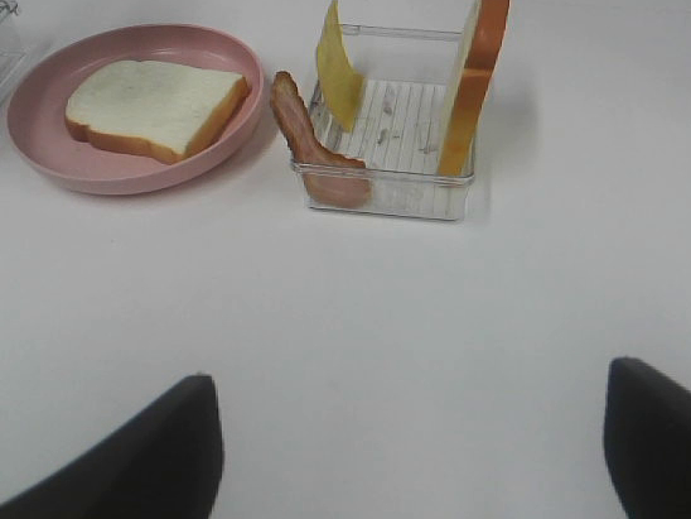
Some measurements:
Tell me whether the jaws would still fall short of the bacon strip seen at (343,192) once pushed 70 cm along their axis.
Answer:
No.
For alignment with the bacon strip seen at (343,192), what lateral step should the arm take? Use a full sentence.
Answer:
I need to move sideways to line up with the bacon strip seen at (343,192), and the move is 1.5 in to the left.
